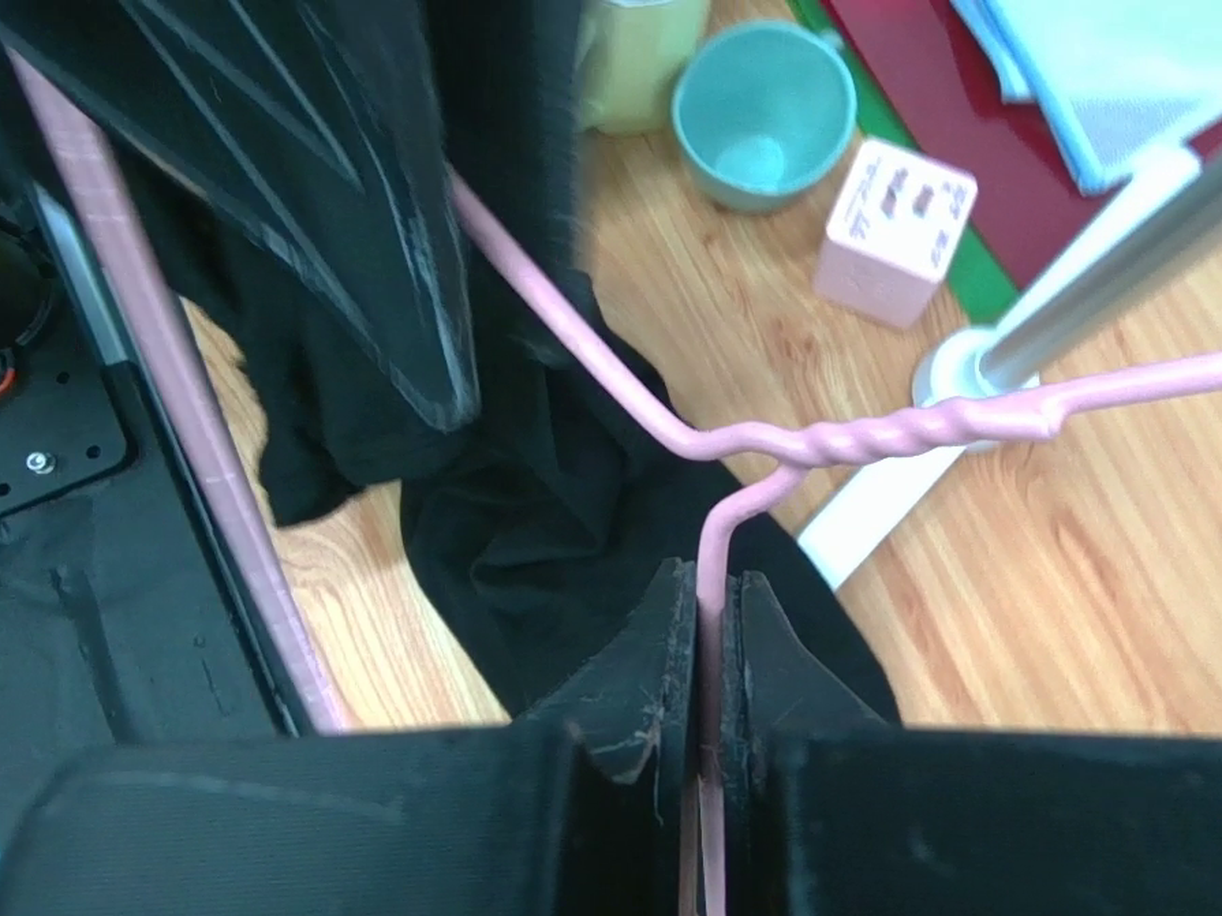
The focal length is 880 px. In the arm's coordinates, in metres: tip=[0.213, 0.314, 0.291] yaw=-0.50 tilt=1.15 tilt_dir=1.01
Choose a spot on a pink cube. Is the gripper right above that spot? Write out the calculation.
Pink cube: at (903, 206)
Spot straight below the gripper: (650, 678)
Offset right in the picture ≈ 0.113 m
Offset up in the picture ≈ 0.216 m
Picture right, in the arm's axes = (cos(yaw), sin(yaw)) = (cos(-0.50), sin(-0.50)) = (0.878, -0.479)
Picture up, in the arm's axes = (-sin(yaw), cos(yaw)) = (0.479, 0.878)
Move = offset right × picture right + offset up × picture up = 0.113 × (0.878, -0.479) + 0.216 × (0.479, 0.878) = (0.203, 0.136) m
New position = tip + move = (0.213, 0.314) + (0.203, 0.136) = (0.416, 0.450) m
Length of the move = √(0.203² + 0.136²) = 0.244 m
Lined up (within 0.02 m)? 0.244 ≥ 0.02, so no
